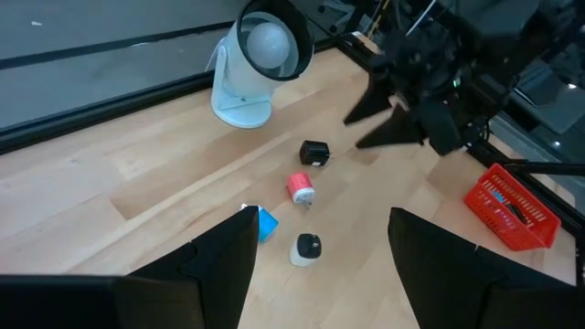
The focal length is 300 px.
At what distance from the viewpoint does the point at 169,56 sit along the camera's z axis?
73.97 inches

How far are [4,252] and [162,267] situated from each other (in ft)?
1.084

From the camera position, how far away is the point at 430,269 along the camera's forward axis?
78 mm

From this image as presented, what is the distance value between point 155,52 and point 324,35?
1.640 meters

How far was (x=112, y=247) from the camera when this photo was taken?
31.2cm

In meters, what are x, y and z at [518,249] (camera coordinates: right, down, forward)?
(0.418, 0.155, 0.548)

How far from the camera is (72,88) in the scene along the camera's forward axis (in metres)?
1.460

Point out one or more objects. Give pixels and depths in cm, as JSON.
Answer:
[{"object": "black block", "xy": [315, 152], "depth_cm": 47.5}, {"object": "red basket", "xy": [512, 206], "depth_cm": 58.9}]

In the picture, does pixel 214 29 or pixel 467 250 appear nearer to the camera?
pixel 467 250

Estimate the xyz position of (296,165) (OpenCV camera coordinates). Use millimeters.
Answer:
(2, -2, 483)

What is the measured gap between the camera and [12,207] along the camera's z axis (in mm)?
300

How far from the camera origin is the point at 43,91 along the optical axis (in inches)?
54.58

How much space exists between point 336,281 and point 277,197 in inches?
5.50

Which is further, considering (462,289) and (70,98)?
(70,98)

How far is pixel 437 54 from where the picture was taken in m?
0.300

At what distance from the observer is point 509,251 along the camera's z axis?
55.5 centimetres

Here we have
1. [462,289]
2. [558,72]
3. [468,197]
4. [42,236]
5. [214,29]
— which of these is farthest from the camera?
[214,29]

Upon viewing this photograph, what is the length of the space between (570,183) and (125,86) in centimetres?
191.2
